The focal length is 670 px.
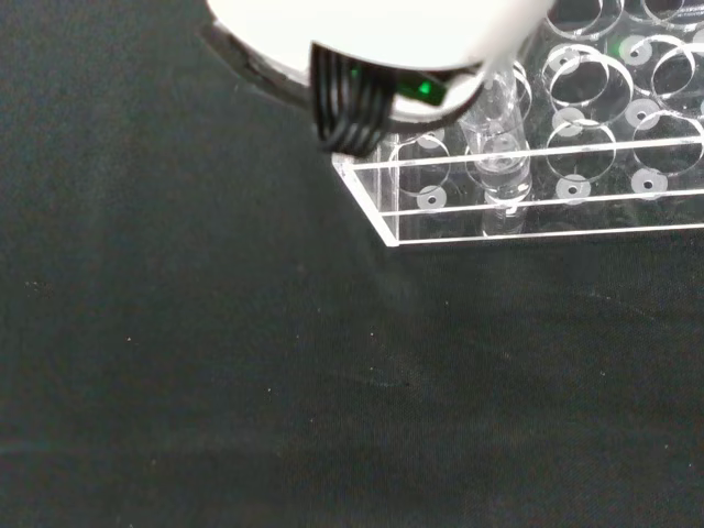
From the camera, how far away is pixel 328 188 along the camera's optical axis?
259 millimetres

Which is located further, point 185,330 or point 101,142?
point 101,142

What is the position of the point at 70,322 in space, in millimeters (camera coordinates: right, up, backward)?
(-112, -23, -267)

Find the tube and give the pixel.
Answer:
[497,122]

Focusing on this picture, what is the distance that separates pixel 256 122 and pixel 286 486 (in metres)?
0.142

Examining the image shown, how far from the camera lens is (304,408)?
23.6 centimetres

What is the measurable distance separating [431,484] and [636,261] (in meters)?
0.100

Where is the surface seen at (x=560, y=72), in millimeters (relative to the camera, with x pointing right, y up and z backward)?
(74, 70, -245)

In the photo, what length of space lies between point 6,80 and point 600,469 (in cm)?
29.7

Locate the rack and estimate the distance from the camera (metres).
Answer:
[572,177], 0.233 metres

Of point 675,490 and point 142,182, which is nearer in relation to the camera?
point 675,490

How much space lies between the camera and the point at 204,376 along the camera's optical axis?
9.76 inches

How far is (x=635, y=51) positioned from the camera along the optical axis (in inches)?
9.51

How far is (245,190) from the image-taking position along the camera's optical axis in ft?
0.875

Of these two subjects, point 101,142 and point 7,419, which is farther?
point 101,142

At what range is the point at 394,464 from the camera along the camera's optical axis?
223 millimetres

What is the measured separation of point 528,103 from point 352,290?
93mm

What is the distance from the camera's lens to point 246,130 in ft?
0.901

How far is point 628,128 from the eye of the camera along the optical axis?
0.234 m
